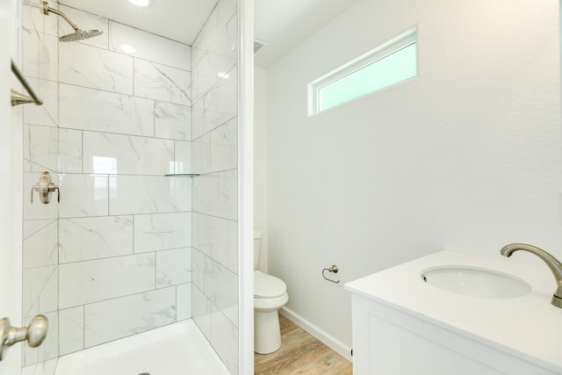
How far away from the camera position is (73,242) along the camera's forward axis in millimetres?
1648

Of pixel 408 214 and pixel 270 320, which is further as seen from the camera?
pixel 270 320

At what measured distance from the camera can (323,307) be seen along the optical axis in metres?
2.03

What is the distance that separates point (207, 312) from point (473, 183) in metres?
1.81

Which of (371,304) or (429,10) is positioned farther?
(429,10)

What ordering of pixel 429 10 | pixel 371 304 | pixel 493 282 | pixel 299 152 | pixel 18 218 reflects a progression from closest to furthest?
1. pixel 18 218
2. pixel 371 304
3. pixel 493 282
4. pixel 429 10
5. pixel 299 152

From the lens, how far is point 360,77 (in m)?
1.86

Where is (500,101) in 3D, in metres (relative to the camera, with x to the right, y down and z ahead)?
(1.01, -0.40, 1.15)

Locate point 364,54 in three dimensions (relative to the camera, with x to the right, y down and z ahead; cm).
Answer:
(59, -93, 175)

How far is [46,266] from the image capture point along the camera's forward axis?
1.20 meters

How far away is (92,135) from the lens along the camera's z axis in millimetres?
1720

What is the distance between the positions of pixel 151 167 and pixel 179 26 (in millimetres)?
1073

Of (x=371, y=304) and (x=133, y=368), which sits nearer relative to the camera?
(x=371, y=304)

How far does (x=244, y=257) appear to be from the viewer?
136 cm

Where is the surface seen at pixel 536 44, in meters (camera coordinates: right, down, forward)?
(1.09, -0.61, 1.06)

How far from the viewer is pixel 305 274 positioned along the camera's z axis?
223cm

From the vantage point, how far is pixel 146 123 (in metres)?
1.91

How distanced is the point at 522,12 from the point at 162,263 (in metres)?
2.56

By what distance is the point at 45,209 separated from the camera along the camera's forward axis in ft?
3.76

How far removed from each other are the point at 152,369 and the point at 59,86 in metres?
1.92

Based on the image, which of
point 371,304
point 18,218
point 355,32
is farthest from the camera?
point 355,32

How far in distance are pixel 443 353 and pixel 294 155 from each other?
6.11 feet

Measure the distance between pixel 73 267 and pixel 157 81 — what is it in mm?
1447
